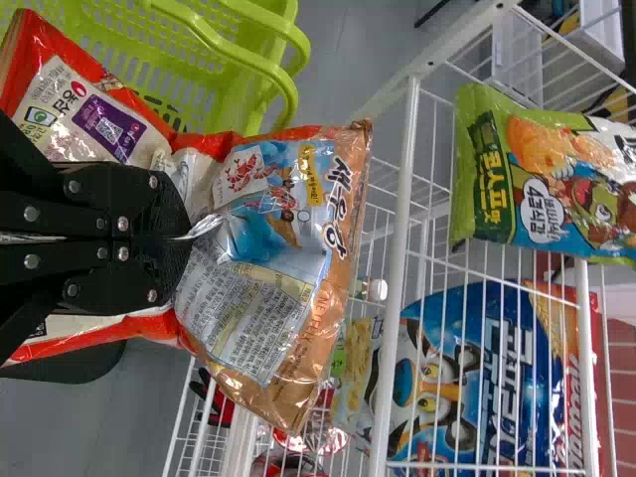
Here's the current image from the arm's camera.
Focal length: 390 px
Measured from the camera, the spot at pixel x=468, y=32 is 12.5 inches away.
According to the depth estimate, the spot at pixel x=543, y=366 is 16.2 inches from the camera.
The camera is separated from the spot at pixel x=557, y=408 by 15.7 inches.
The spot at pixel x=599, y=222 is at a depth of 13.0 inches.
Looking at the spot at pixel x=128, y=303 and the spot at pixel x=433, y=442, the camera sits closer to the spot at pixel x=128, y=303.
